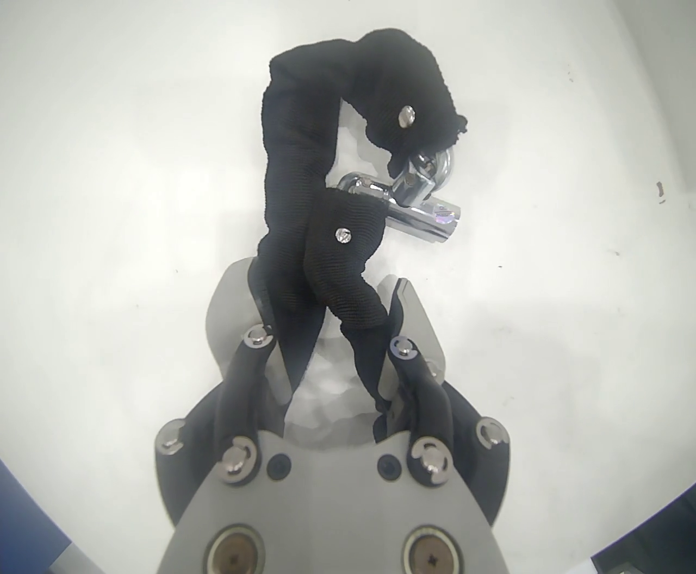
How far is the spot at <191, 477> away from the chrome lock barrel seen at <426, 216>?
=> ~123 mm
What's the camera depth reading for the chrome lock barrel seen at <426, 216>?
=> ~116 mm
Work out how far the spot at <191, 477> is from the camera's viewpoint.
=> ~62 mm
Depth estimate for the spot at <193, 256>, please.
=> ~140 mm
